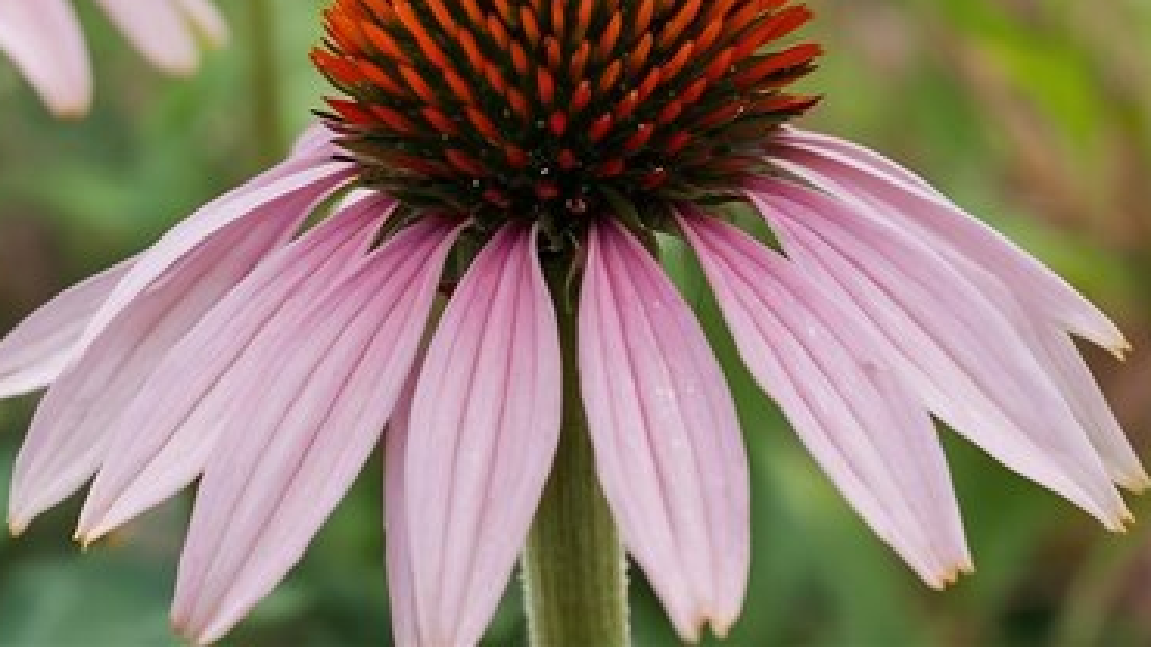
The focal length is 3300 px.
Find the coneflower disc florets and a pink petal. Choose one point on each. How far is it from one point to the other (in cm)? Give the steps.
Coneflower disc florets: at (558, 51), depth ~ 23.6 cm
Pink petal: at (941, 340), depth ~ 21.4 cm
Gap in the image plane ~ 3.0 cm
Depth gap = 23.6 - 21.4 = 2.2 cm
Straight-line distance = sqrt(gap in the image plane**2 + depth gap**2) = sqrt(3.0**2 + 2.2**2) = 3.7 cm
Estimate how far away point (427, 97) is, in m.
0.234
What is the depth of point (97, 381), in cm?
22.6
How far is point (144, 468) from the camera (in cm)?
21.3
